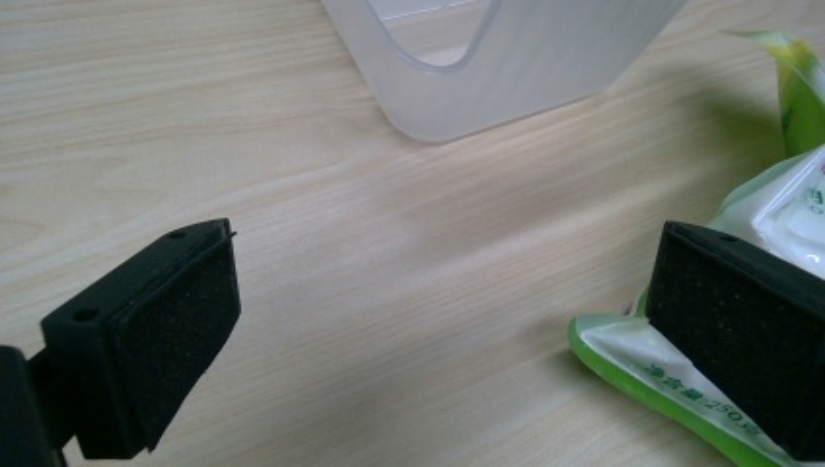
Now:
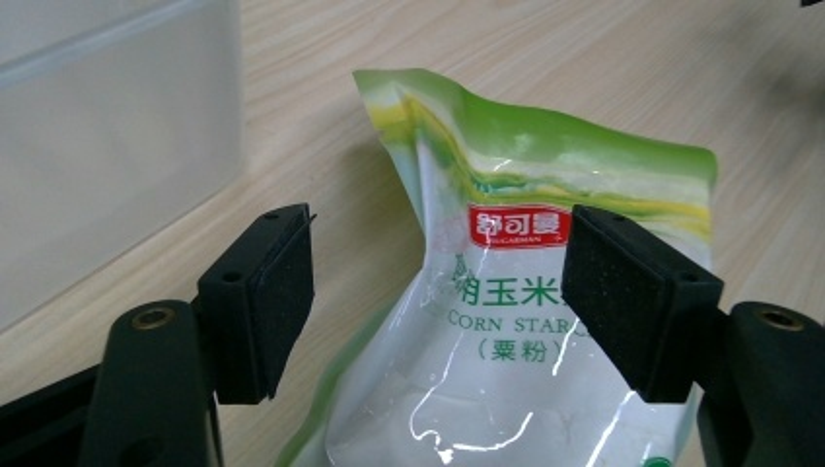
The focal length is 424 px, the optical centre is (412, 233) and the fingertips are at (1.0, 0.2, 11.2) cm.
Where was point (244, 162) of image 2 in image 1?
[609, 82]
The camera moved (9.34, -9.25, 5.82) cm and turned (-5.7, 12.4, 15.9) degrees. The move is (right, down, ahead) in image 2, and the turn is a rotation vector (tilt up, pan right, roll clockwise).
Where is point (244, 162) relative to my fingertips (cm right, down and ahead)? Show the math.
In image 1: (609, 82)
Lens distortion: small
Without the rotation = (609, 82) rotated by (5.7, -12.4, -15.9) degrees = (461, 8)
Shift in x = 461 - 244 = 217 px
Pixels from centre = 461 - 412 = 49 px
Depth = (focal length · move right - pixels from centre · move ahead) / shift = (424 · 9.34 - 49 · 5.82) / 217 = (3960.16 - 285.18) / 217 = 3674.98 / 217 = 16.9 cm
Right of the camera = (x - centre x) · depth / focal length = (244 - 412) · 16.9 / 424 = -6.7 cm
Down from the camera = (y - centre y) · depth / focal length = (162 - 233) · 16.9 / 424 = -2.8 cm
From the fingertips = (right, down, depth) - fingertips = (-6.7, -2.8, 16.9) - (1.0, 0.2, 11.2) = (-7.7, -3.0, 5.7) cm
If I closed now, would that point be between the fingertips? no
